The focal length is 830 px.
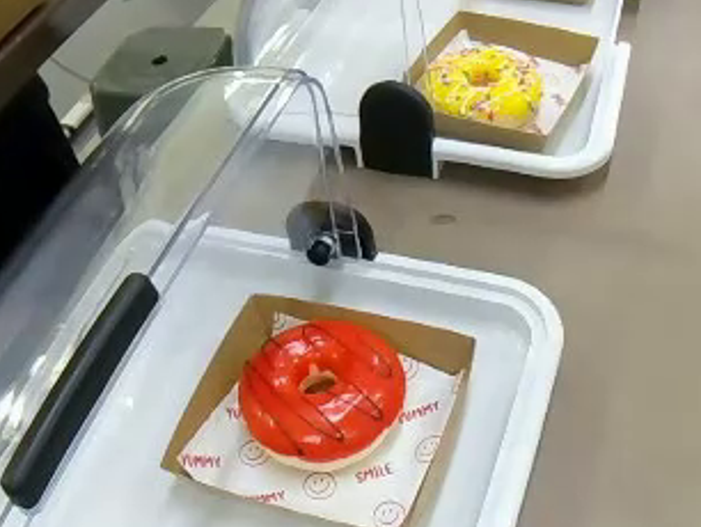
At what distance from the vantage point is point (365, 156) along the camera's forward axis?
622 millimetres

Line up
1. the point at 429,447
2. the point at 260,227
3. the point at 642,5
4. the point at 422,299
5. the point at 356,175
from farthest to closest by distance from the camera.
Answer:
the point at 642,5, the point at 356,175, the point at 260,227, the point at 422,299, the point at 429,447

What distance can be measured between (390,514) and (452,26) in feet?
1.457

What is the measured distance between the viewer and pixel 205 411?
46.4 centimetres

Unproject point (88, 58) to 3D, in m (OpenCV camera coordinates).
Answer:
(-0.773, -0.618, 2.331)

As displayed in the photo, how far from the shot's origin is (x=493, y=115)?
1.995 feet

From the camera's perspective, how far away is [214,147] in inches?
14.62

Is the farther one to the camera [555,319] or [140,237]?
[555,319]

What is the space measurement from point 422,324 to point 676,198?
0.777 feet

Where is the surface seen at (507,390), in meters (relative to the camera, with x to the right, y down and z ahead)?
(0.089, 0.071, 0.461)

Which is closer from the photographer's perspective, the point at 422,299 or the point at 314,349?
the point at 314,349

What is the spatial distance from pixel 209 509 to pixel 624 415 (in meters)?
0.244

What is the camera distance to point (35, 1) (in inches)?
17.06

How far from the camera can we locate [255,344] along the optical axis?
49.5cm

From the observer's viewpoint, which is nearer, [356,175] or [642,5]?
[356,175]

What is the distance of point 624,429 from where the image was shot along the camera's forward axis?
0.452m

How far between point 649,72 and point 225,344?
1.464ft

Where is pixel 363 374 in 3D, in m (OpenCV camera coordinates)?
(0.007, 0.061, 0.452)

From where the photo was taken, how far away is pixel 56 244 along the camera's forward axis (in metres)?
0.364

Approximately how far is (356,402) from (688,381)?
204 mm

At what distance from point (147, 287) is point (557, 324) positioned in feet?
0.874

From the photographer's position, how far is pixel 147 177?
1.225ft

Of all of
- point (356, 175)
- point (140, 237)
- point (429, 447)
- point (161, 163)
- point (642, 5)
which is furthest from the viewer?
point (642, 5)
